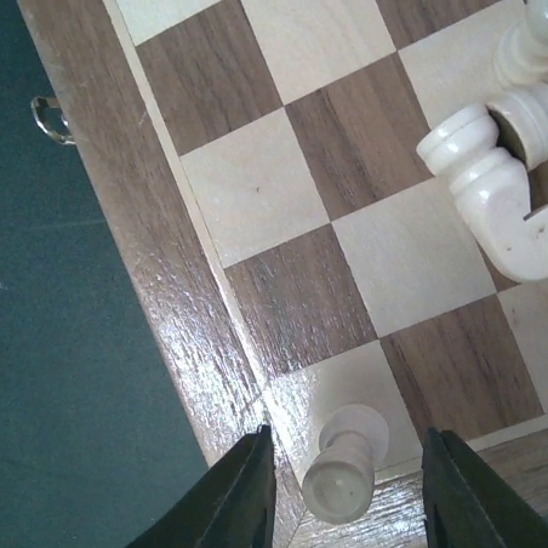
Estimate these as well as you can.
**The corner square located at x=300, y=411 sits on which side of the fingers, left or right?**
left

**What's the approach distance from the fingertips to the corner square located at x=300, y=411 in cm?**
2.3

